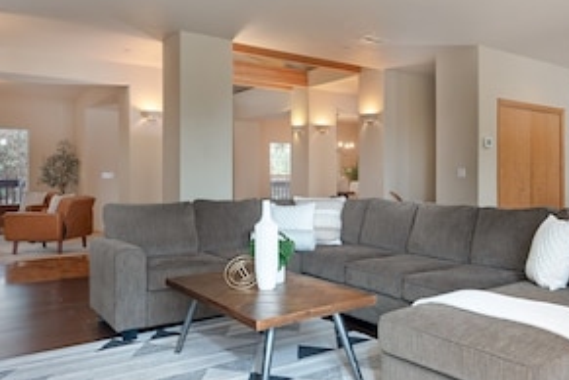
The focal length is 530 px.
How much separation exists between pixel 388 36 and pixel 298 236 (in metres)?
2.72

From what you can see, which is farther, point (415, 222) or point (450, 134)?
point (450, 134)

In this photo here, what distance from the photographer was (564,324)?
1830mm

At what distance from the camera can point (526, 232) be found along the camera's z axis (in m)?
3.14

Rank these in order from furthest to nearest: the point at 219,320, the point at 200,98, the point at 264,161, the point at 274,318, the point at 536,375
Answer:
the point at 264,161 → the point at 200,98 → the point at 219,320 → the point at 274,318 → the point at 536,375

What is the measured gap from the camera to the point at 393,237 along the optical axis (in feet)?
13.7

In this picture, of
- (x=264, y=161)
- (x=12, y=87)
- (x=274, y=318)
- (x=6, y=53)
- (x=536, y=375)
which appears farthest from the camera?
(x=264, y=161)

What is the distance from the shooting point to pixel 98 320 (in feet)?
13.5

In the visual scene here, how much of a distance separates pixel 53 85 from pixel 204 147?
438 cm

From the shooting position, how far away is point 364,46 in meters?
6.21

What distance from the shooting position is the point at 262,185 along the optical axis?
13.2 metres

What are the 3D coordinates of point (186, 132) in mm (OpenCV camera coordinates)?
(-989, -624, 5993)

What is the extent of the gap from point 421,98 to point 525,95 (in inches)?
64.3

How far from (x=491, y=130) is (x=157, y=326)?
443 cm

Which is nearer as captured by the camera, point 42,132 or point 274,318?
point 274,318

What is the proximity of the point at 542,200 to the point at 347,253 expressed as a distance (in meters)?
4.12

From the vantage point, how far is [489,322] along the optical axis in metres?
1.93

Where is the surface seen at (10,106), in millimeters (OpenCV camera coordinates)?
(-4981, -1565, 11021)

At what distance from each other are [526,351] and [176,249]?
3.14 meters

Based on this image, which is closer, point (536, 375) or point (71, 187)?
point (536, 375)

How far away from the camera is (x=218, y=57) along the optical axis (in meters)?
6.12

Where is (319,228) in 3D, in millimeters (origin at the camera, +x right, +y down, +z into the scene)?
(340, 330, 4588)

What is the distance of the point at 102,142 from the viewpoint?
34.8 ft
